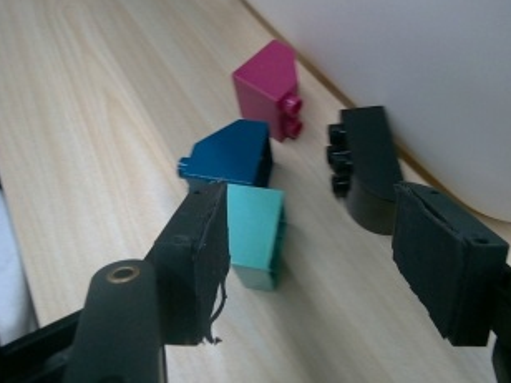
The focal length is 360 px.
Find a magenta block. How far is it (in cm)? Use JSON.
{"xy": [266, 75], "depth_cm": 16.8}
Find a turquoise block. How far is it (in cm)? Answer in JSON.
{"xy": [254, 204], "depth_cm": 13.5}
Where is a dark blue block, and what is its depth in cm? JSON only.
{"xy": [229, 158], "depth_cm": 14.7}
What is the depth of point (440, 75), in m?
0.12
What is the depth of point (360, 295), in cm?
14.7
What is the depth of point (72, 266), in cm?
16.1
